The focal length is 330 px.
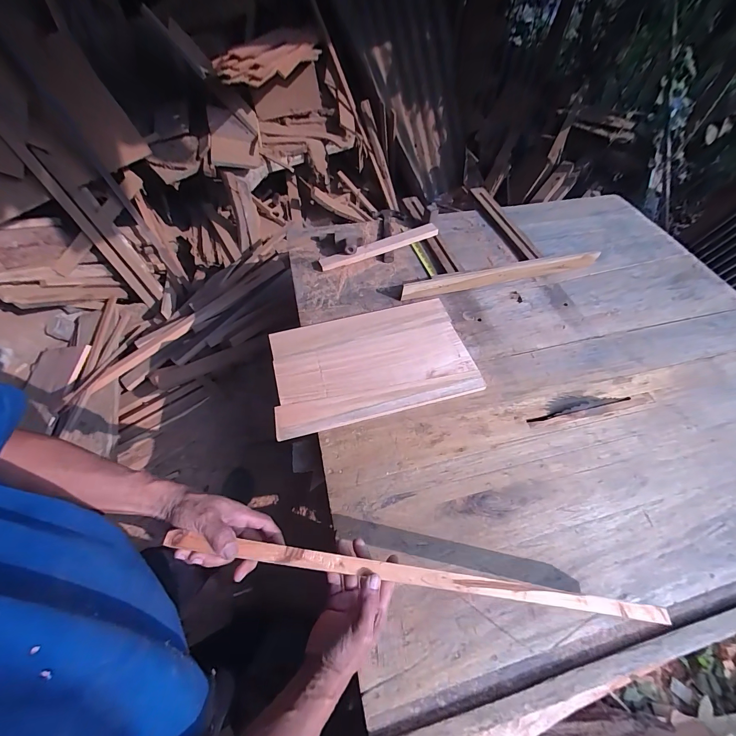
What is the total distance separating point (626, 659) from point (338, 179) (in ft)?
8.885

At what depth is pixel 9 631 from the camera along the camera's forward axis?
20.4cm

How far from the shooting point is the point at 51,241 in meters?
1.666

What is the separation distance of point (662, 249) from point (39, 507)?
1.620m

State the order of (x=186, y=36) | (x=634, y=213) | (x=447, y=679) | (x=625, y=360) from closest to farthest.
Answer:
(x=447, y=679) → (x=625, y=360) → (x=634, y=213) → (x=186, y=36)

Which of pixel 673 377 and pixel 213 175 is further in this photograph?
pixel 213 175

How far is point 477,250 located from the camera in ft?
3.546

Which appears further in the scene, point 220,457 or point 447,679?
point 220,457

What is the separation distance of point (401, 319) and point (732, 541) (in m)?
0.796

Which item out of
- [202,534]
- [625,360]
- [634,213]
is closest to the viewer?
[202,534]

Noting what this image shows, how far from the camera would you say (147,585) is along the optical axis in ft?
1.233

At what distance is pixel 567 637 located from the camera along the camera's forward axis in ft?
1.734

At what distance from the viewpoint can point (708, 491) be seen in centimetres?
66.8

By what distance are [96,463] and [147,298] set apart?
1.829 meters

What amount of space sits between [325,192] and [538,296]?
186.4 cm

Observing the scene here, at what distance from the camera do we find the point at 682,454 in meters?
0.709

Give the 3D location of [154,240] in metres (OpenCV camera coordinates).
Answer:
(-1.261, -0.752, 1.933)

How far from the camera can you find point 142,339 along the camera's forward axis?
1499 mm

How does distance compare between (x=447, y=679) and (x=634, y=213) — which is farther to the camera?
(x=634, y=213)

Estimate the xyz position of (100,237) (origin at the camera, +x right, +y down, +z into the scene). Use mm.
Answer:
(-1404, -686, 1713)

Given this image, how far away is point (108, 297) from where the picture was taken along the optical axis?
71.23 inches

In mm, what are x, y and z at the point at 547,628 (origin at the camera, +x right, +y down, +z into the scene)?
(290, 420, 528)

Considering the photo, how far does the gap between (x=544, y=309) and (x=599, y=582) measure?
2.158ft
